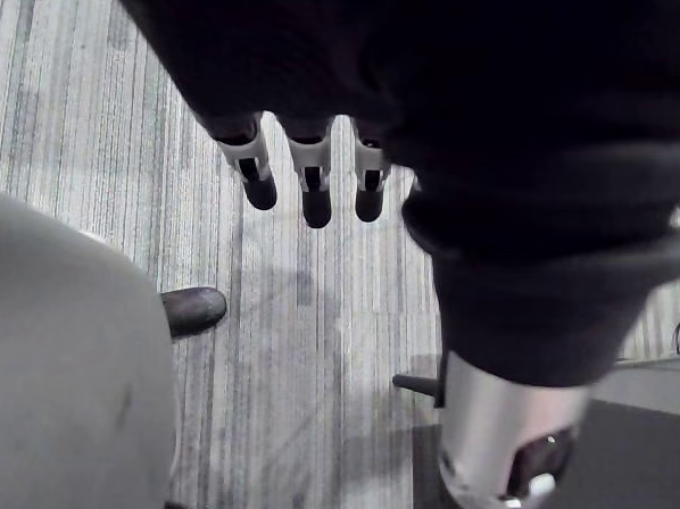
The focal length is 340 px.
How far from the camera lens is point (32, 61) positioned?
1.741ft

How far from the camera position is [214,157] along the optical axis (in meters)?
0.604

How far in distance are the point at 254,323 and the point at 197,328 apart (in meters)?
0.092

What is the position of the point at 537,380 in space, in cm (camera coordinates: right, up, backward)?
(3.5, -2.2, -5.9)

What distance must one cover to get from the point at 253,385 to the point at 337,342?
16.3 centimetres

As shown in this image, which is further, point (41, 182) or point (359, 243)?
point (359, 243)

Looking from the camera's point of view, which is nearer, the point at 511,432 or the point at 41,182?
the point at 511,432

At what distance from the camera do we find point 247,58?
60 mm

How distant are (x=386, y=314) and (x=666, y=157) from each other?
66.0 cm

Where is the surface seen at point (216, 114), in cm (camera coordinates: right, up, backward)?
(-2.8, 3.1, -7.9)

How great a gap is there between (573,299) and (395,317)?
65.8 centimetres

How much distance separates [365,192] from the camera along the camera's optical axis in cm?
16.7

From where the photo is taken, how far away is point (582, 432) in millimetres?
334

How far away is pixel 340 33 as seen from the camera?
49 mm

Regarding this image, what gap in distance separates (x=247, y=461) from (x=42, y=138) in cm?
58.3

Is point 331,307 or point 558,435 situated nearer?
point 558,435

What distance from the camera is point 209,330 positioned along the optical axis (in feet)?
1.855

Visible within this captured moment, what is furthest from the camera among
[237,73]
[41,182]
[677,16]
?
[41,182]

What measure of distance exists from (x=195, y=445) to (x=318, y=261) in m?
0.357

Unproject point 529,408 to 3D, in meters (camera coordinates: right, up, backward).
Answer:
(0.035, -0.029, -0.062)

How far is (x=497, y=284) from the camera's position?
0.053 meters

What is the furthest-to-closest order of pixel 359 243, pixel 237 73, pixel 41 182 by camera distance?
pixel 359 243, pixel 41 182, pixel 237 73

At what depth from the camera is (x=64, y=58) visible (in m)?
0.545
